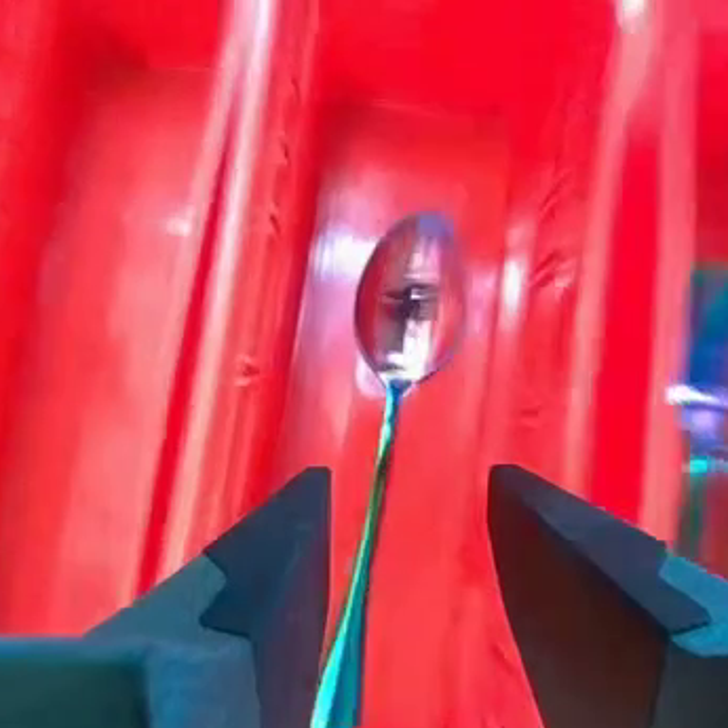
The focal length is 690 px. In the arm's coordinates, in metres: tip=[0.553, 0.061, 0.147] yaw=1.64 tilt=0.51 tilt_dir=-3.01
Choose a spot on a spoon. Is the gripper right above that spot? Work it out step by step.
Spoon: at (404, 307)
Going straight down, the gripper lands at: (397, 492)
Gap right in the picture ≈ 0.003 m
Gap up in the picture ≈ 0.068 m
Picture right, in the arm's axes = (cos(yaw), sin(yaw)) = (cos(1.64), sin(1.64)) = (-0.069, 0.998)
Picture up, in the arm's axes = (-sin(yaw), cos(yaw)) = (-0.998, -0.069)
Move = gap right * picture right + gap up * picture up = 0.003 * (-0.069, 0.998) + 0.068 * (-0.998, -0.069) = (-0.068, -0.002) m
Target = tip + move = (0.553, 0.061) + (-0.068, -0.002) = (0.485, 0.059) m
Length of the move = sqrt((-0.068)^2 + (-0.002)^2) = 0.068 m
Lined up (within 0.02 m)? 0.068 >= 0.02, so no
